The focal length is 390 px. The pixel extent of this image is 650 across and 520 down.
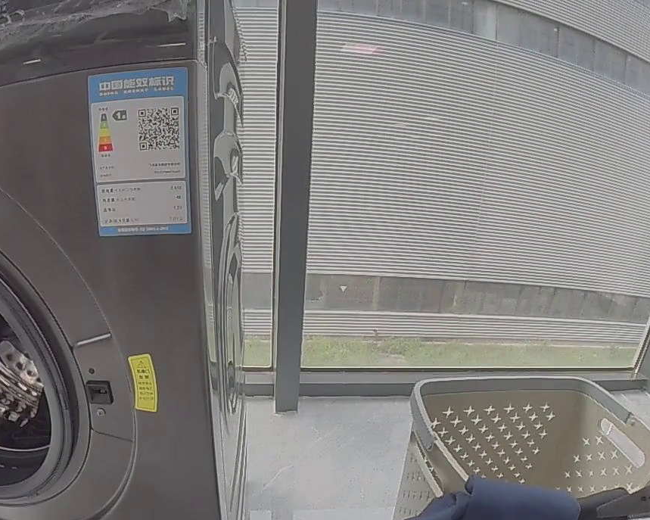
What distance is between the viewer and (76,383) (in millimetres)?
288

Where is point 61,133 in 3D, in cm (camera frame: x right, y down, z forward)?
(-17.3, -9.5, 23.5)

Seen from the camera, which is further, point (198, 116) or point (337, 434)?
point (337, 434)

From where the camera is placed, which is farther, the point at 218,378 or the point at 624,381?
the point at 624,381

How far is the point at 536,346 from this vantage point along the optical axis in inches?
51.68

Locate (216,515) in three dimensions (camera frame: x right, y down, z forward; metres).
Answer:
(-0.107, 0.255, 0.330)

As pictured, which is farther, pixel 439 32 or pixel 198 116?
pixel 439 32

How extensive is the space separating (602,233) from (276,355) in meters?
1.168

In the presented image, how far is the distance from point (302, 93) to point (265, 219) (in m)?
0.334

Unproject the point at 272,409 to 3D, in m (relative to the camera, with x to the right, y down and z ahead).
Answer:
(-0.143, 0.416, 1.037)

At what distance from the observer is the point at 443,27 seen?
1022 millimetres

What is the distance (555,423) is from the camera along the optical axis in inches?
25.06

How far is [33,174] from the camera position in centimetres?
23.8

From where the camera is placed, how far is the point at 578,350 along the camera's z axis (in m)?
1.348

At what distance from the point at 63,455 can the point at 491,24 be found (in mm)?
1339

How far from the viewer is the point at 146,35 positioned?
0.229 meters

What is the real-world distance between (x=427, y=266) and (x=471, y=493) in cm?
87.2

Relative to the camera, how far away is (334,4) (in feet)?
3.185

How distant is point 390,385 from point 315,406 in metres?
0.239

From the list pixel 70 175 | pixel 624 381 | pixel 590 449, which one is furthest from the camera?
pixel 624 381

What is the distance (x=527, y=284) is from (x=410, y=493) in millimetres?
939

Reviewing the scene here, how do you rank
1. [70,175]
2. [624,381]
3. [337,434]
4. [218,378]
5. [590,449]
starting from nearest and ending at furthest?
[70,175], [218,378], [590,449], [337,434], [624,381]

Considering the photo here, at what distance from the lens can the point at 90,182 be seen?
0.246m
